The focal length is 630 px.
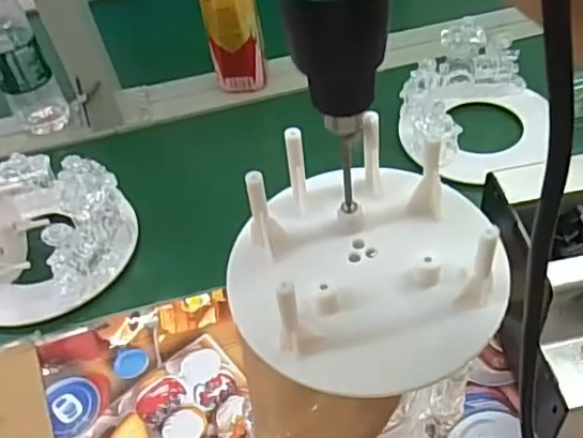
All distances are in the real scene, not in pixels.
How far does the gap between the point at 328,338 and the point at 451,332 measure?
4.4 centimetres

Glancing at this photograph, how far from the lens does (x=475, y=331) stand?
0.217m

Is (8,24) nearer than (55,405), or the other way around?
(55,405)

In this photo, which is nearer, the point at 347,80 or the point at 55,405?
the point at 347,80

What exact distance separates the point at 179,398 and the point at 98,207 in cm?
20.7

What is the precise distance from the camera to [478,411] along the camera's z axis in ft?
1.635

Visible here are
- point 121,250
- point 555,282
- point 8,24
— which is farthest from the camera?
point 8,24

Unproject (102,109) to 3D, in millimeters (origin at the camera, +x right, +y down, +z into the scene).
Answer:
(-226, -131, 803)

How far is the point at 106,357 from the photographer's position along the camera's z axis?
23.34 inches

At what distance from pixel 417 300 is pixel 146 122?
2.199 feet

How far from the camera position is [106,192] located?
0.646 meters

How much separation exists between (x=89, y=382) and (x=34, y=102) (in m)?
0.403

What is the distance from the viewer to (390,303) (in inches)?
9.16

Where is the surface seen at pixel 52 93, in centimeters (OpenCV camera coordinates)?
(-29.6, -15.6, 84.0)

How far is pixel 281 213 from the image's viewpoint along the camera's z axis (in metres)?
0.263

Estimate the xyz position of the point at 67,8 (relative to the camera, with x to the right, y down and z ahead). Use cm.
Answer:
(-24.1, -23.0, 73.2)

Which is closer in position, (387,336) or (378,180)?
(387,336)

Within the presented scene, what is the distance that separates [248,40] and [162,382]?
450 millimetres

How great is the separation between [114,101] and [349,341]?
651mm

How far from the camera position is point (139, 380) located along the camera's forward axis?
1.874 ft

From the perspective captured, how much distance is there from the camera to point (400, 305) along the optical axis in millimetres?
232

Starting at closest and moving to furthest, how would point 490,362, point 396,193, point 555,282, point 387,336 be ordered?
1. point 387,336
2. point 396,193
3. point 555,282
4. point 490,362

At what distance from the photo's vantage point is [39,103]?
32.67 inches
